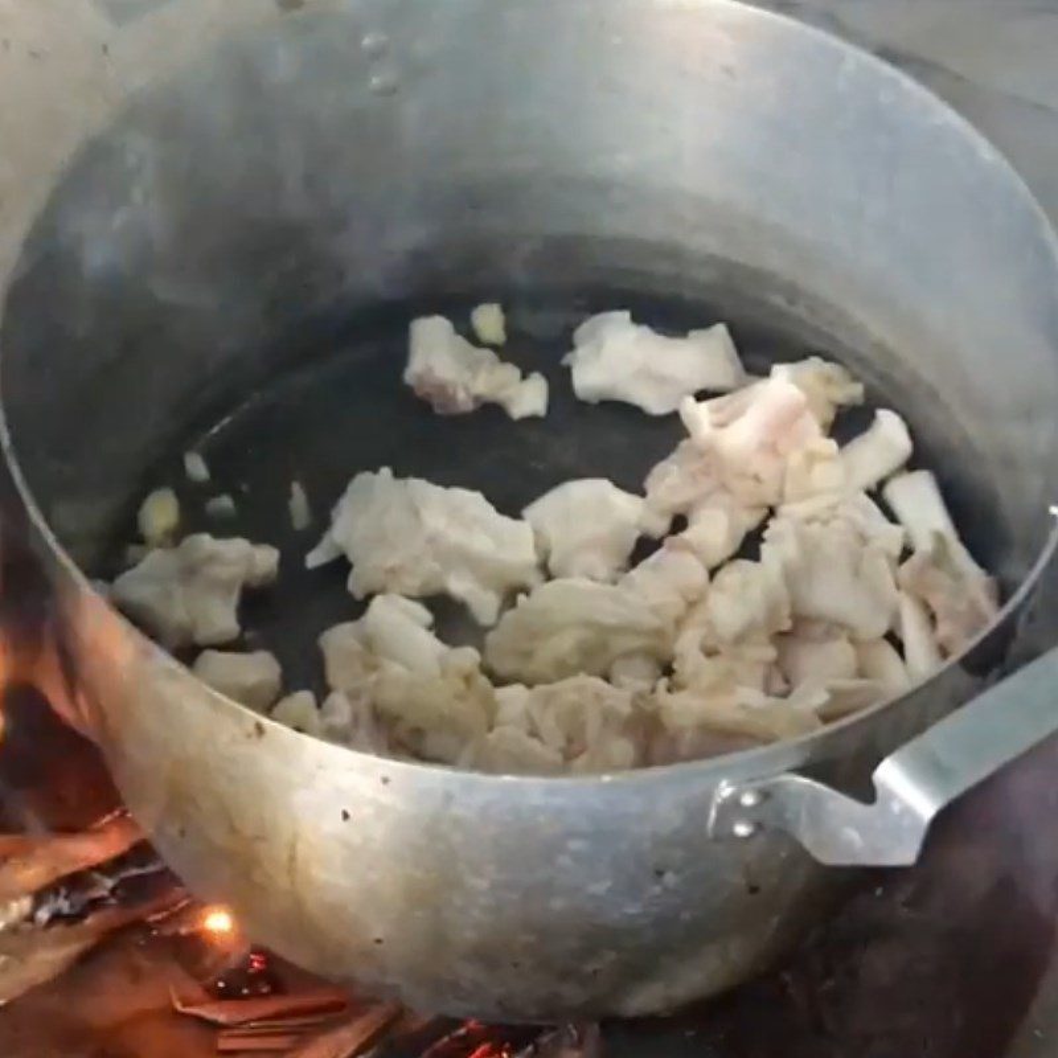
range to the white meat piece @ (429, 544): 848 millimeters
